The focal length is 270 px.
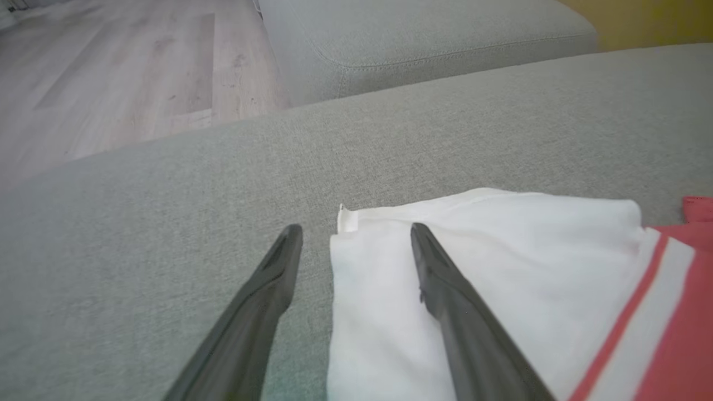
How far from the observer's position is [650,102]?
0.722 feet

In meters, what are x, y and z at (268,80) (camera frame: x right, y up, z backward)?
(-0.353, 0.527, -1.067)

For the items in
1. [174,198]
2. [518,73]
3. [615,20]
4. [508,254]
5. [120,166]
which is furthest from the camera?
[615,20]

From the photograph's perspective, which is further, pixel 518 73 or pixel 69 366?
pixel 518 73

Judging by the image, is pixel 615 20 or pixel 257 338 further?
pixel 615 20

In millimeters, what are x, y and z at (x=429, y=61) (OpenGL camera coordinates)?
(110, 232, -411)

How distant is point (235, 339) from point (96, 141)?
3.923ft

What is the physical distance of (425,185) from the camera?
0.169 m

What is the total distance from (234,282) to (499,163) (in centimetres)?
17.5

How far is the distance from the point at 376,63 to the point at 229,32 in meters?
1.460

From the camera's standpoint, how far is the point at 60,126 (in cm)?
93.0

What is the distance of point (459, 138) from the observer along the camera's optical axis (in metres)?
0.198

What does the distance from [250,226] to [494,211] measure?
0.424 ft

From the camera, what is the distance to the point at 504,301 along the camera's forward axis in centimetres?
9.8

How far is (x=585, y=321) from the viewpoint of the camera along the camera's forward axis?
9.2cm

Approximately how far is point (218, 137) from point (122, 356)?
0.540ft

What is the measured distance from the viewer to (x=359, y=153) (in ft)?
0.637

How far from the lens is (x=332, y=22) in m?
0.458

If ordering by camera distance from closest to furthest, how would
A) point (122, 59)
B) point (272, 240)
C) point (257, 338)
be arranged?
1. point (257, 338)
2. point (272, 240)
3. point (122, 59)

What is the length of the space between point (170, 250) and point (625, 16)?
806mm

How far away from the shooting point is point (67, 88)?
3.638 feet

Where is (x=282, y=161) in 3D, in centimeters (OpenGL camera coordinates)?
(-5.4, 3.7, -19.5)

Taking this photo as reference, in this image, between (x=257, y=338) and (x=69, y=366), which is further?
(x=69, y=366)
